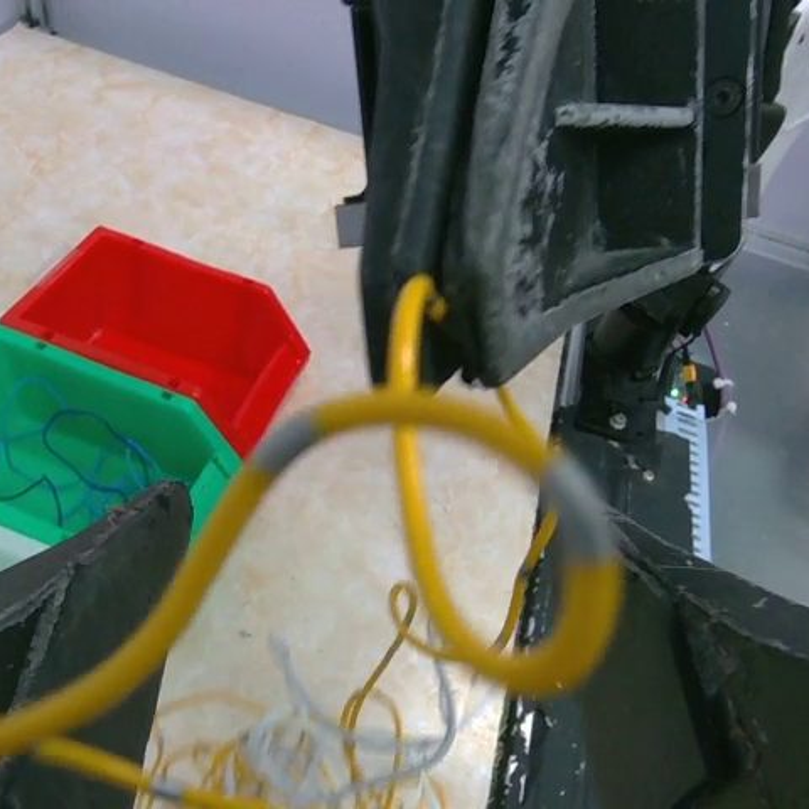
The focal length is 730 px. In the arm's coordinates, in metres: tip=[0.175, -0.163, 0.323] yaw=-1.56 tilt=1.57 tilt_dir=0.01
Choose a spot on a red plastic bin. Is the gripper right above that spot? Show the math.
Red plastic bin: at (184, 324)
Going straight down, the gripper lands at: (362, 499)
Offset right in the image ≈ -0.104 m
Offset up in the image ≈ 0.332 m
Image right, in the arm's axes = (cos(yaw), sin(yaw)) = (cos(-1.56), sin(-1.56)) = (0.011, -1.000)
Image up, in the arm's axes = (-sin(yaw), cos(yaw)) = (1.000, 0.011)
Move = offset right · image right + offset up · image up = -0.104 · (0.011, -1.000) + 0.332 · (1.000, 0.011) = (0.331, 0.108) m
Target = tip + move = (0.175, -0.163) + (0.331, 0.108) = (0.506, -0.055) m
Distance to move = √(0.331² + 0.108²) = 0.348 m
Lined up (within 0.02 m)? 0.348 ≥ 0.02, so no
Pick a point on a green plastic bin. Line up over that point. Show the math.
Green plastic bin: at (39, 437)
Going straight down, the gripper lands at: (362, 499)
Offset right in the image ≈ -0.185 m
Offset up in the image ≈ 0.221 m
Image right, in the arm's axes = (cos(yaw), sin(yaw)) = (cos(-1.56), sin(-1.56)) = (0.011, -1.000)
Image up, in the arm's axes = (-sin(yaw), cos(yaw)) = (1.000, 0.011)
Move = offset right · image right + offset up · image up = -0.185 · (0.011, -1.000) + 0.221 · (1.000, 0.011) = (0.219, 0.187) m
Target = tip + move = (0.175, -0.163) + (0.219, 0.187) = (0.394, 0.024) m
Distance to move = √(0.219² + 0.187²) = 0.288 m
Lined up before the move (within 0.02 m)? 0.288 ≥ 0.02, so no
